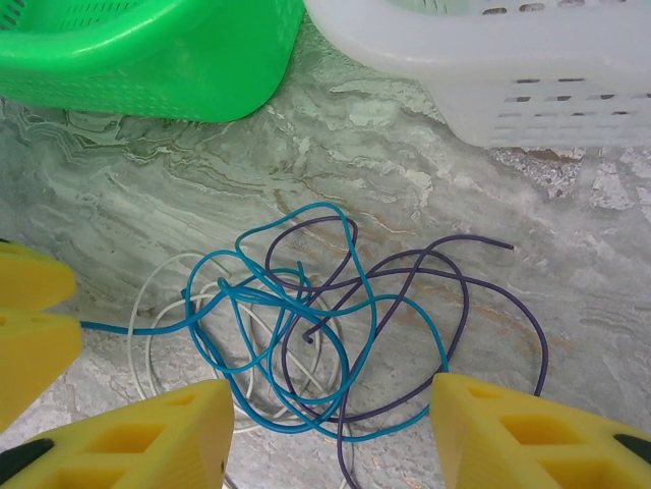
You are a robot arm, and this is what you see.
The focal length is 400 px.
In terms of depth, which comes first from the camera: point (363, 48) or point (609, 413)?
Answer:
Point (363, 48) is the nearer one.
Need depth of point (612, 377) from the camera.
Answer:
Roughly 14.1 cm.
Tell which is farther away: point (629, 435) or point (539, 118).
Answer:
My answer is point (539, 118).
If I'm looking through this camera, how far away is point (155, 264)?
Answer:
About 20.6 cm from the camera.
How far is it from point (609, 413) over to point (363, 48)?
Answer:
Looks like 14.7 cm.
